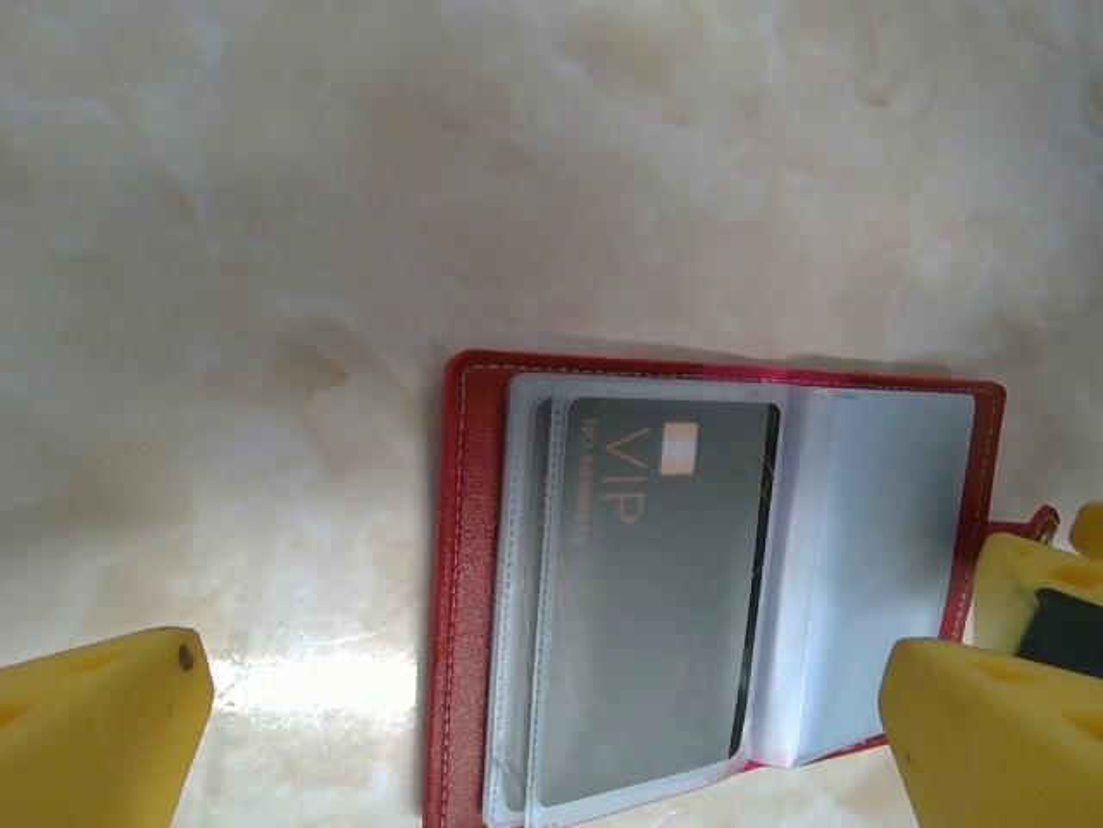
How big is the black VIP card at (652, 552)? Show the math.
True size ≈ 8.7 cm
Edges: (625, 788), (671, 401)
Apparent size = √((671 - 625)² + (788 - 401)²) = 390 px
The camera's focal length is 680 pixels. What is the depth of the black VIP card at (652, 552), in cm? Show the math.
Depth = focal length · true size / apparent size = 680 · 8.7 / 390 = 15.2 cm
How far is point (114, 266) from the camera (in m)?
0.109
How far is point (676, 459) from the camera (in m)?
0.143
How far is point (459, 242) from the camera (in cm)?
13.0
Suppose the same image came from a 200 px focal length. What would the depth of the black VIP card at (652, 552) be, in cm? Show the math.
Depth = focal length · true size / apparent size = 200 · 8.7 / 390 = 4.5 cm
